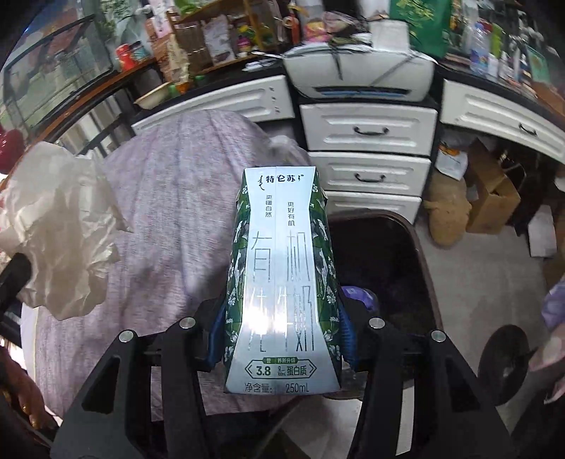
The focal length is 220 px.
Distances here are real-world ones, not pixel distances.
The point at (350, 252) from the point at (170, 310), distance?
0.381 meters.

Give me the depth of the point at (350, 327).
0.076 meters.

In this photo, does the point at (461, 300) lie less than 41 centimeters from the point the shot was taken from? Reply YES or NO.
NO.

